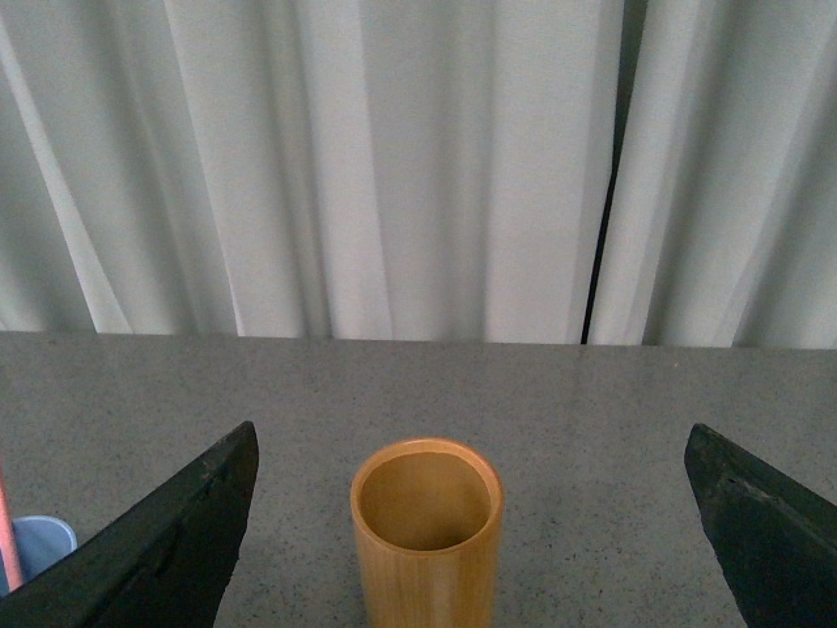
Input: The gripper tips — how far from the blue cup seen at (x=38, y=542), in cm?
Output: 31.8 cm.
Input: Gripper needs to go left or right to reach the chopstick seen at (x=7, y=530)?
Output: Left.
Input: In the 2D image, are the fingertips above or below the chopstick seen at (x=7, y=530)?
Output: Above.
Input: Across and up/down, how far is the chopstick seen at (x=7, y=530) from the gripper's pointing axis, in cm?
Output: 23.1 cm to the left, 16.8 cm down.
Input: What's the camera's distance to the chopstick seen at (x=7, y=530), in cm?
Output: 27.9 cm.
